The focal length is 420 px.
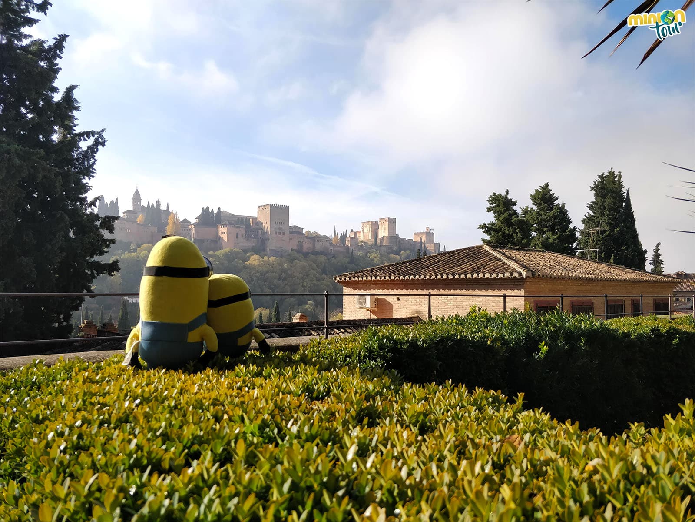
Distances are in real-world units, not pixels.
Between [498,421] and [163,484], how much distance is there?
5.29 ft

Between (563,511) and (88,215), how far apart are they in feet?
83.1

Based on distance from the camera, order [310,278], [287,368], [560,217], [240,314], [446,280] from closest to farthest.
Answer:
[287,368], [240,314], [446,280], [560,217], [310,278]

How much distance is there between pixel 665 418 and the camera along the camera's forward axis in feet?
7.23

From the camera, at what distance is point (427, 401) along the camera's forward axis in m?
2.60

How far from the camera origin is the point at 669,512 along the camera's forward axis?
1.20 meters

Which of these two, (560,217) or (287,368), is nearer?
(287,368)

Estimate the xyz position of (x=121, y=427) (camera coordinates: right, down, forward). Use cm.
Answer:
(-110, 81, 203)

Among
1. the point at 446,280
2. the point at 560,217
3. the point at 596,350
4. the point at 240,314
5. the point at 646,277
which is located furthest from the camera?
the point at 560,217

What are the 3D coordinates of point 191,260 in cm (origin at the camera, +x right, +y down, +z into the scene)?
(-133, -1, 355)

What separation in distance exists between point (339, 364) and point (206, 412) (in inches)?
72.0

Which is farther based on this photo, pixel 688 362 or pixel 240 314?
pixel 688 362

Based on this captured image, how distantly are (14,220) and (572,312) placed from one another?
80.3ft

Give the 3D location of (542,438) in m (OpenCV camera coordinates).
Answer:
(0.94, 0.85, 2.00)

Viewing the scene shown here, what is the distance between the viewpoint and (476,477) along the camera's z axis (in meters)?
1.45

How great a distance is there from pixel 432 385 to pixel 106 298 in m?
72.2

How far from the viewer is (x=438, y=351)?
5121 mm

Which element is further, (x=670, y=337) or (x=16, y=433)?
(x=670, y=337)

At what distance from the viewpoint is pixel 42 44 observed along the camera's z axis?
21.5 meters

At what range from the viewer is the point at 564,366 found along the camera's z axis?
6.68 metres

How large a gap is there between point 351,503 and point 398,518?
0.17 metres

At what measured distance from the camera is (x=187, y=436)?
1879 mm

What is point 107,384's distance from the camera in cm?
303
